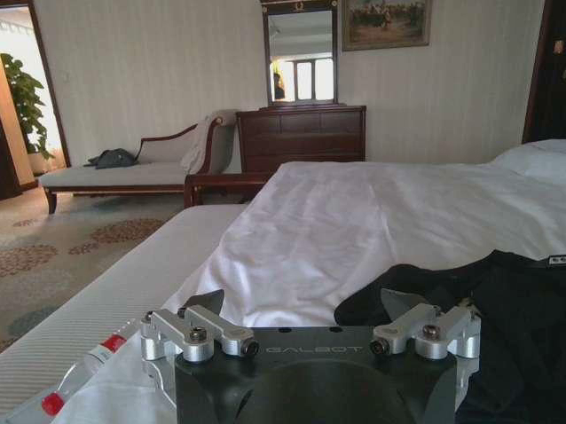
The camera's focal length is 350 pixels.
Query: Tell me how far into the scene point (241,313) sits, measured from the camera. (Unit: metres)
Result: 0.56
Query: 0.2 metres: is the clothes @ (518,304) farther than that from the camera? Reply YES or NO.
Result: YES
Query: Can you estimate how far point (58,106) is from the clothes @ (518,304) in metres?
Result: 4.51
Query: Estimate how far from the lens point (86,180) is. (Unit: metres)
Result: 3.23
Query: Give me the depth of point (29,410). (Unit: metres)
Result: 0.57
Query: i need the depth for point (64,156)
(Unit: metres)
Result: 3.95
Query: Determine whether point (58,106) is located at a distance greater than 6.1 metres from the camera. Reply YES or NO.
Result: NO
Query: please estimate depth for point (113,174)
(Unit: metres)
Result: 3.24
